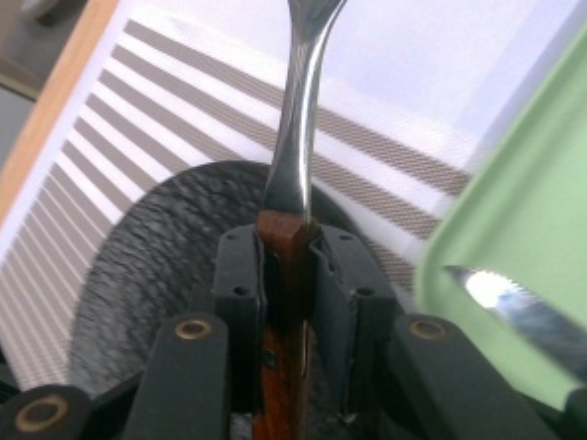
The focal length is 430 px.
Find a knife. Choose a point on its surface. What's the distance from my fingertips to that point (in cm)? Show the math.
Where the fingertips would meet: pixel (279, 266), depth: about 11.4 cm
Knife: pixel (512, 302), depth: about 16.4 cm
Ahead = object depth - fingertip depth = 16.4 - 11.4 = 5.0 cm
Right of the fingertips: about 9.4 cm
Down from the fingertips: about 1.7 cm
Total distance = sqrt(ahead^2 + right^2 + down^2) = sqrt(5.0^2 + 9.4^2 + 1.7^2) = 10.8 cm
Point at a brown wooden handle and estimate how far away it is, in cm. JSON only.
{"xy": [286, 234], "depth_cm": 9.7}
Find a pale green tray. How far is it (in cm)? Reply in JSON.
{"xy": [552, 222], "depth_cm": 16.2}
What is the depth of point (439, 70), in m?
0.20
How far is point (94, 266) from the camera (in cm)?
27.7
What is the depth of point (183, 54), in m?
0.31
